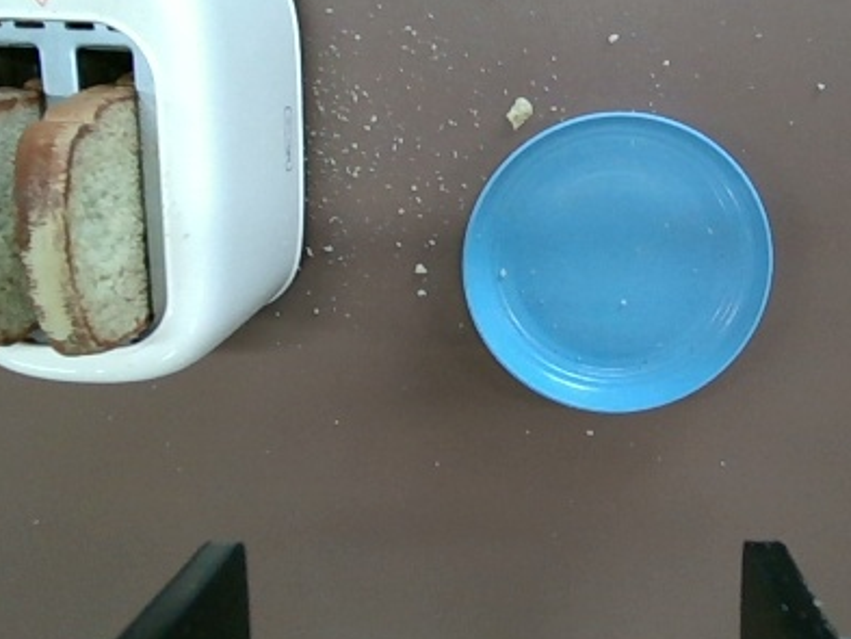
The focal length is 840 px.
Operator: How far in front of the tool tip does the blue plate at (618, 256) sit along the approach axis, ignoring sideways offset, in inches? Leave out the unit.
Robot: 15.5
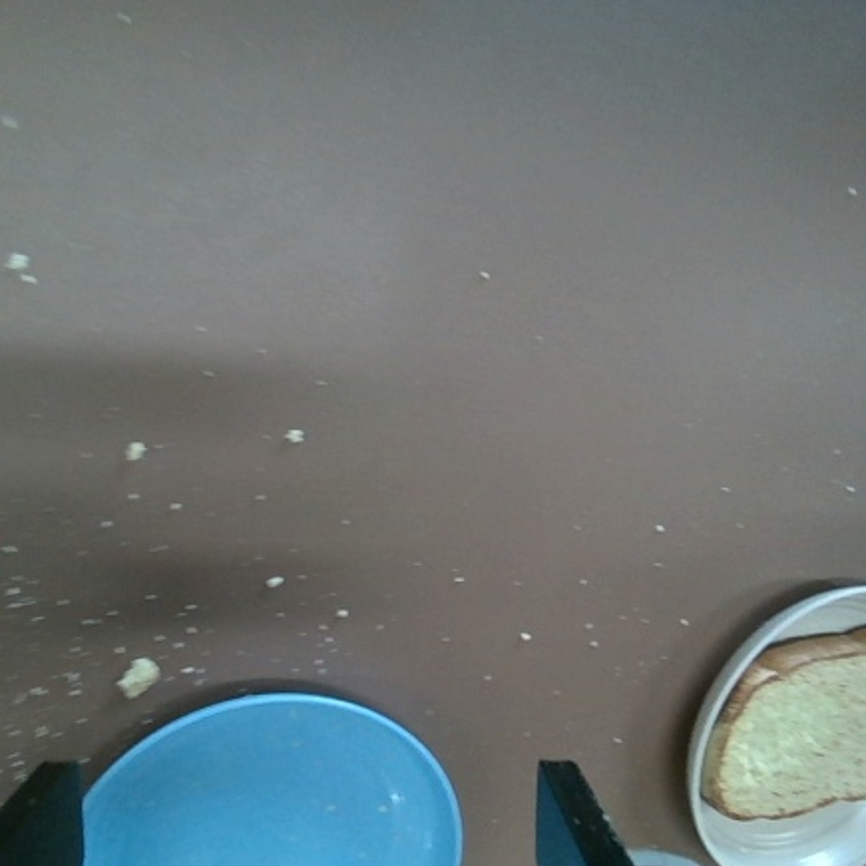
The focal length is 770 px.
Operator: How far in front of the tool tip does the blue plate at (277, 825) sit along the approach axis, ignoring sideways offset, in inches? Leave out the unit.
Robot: 8.2
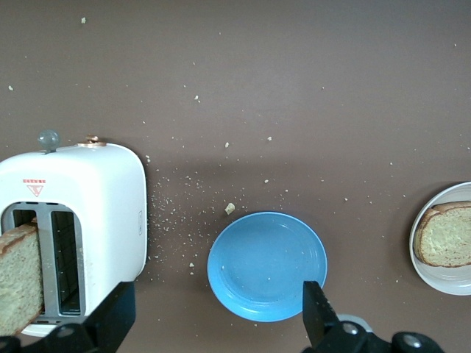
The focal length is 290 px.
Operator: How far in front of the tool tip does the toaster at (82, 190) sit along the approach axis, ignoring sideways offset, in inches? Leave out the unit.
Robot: 5.7
